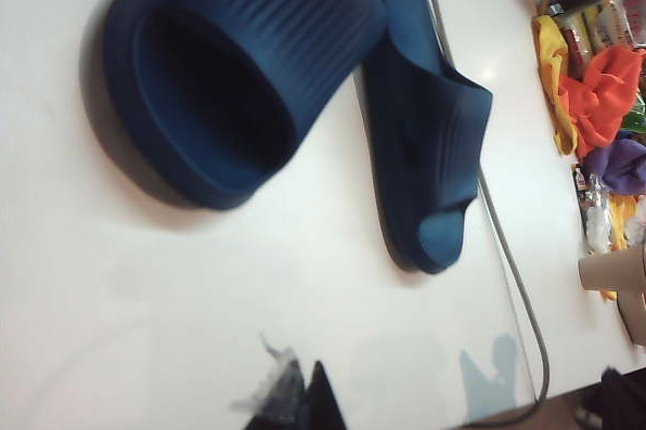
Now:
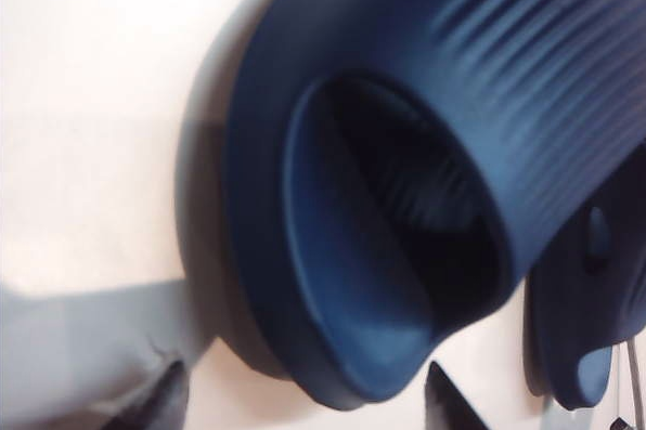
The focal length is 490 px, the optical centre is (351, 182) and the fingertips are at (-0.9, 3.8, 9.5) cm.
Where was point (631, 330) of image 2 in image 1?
[447, 196]
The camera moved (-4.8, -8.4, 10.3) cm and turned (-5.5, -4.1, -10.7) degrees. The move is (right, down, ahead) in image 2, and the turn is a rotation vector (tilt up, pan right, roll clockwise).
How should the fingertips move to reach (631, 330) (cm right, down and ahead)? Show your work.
Same point in image 1: (447, 196)
Lens distortion: small
Corrected for the turn = (447, 196) rotated by (5.5, 4.1, 10.7) degrees = (484, 170)
Disparity in y = 170 − 330 = -160 px
Pixels from centre = 170 − 182 = -12 px
Depth = (focal length × move down − pixels from centre × move ahead) ÷ disparity = (490 × (-8.4) − (-12) × 10.3) ÷ (-160) = (-4116 − (-123.6)) ÷ (-160) = -3992.4 ÷ (-160) = 25.0 cm
Right of the camera ≈ 14.1 cm
Down from the camera ≈ 7.5 cm
From the fingertips = (right, down, depth) − fingertips = (14.1, 7.5, 25.0) − (-0.9, 3.8, 9.5) = (15.0, 3.7, 15.5) cm
Would the fingertips close on that exact spot? no
